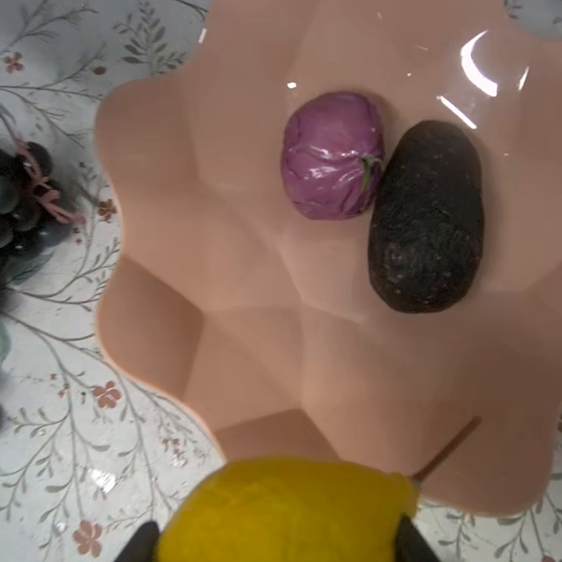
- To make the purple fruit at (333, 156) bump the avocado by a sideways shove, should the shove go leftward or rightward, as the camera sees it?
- rightward
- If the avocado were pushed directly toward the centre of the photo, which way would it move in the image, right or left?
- left
